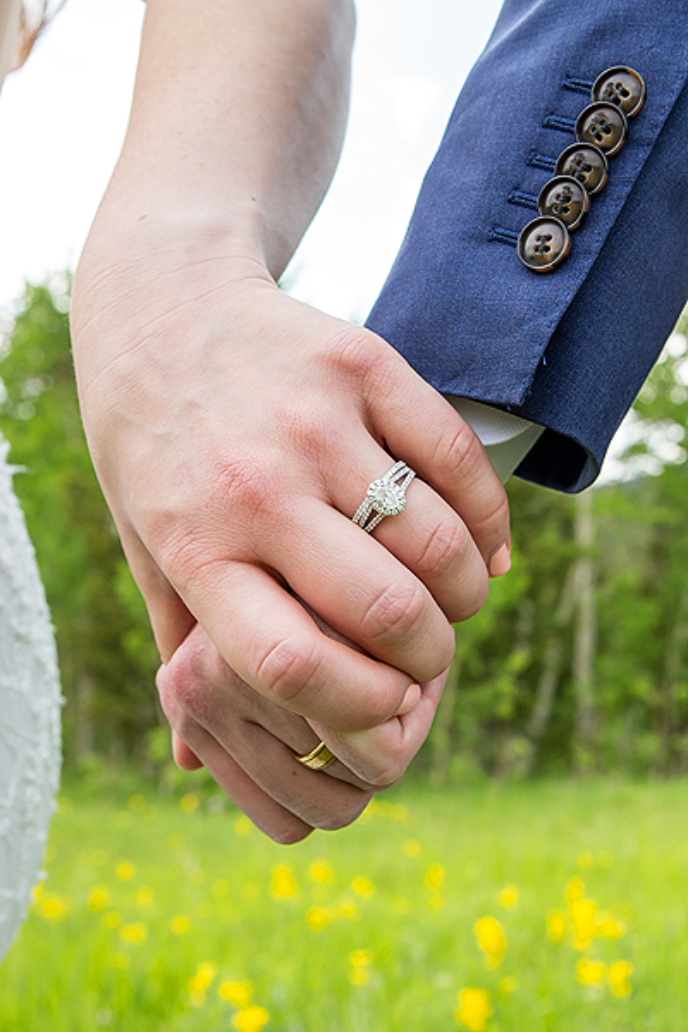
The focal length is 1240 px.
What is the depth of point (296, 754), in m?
0.33
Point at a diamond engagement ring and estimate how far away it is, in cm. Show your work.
Pixel: (384, 497)
Edges: (362, 525), (410, 466)
Span in the image = sqrt((410 - 362)**2 + (525 - 466)**2) = 76 px
Real span ~ 1.8 cm
Distance = focal length * real span / span in the image = 1240 * 1.8 / 76 = 29.4 cm
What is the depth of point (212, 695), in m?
0.33
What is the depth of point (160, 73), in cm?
34.6
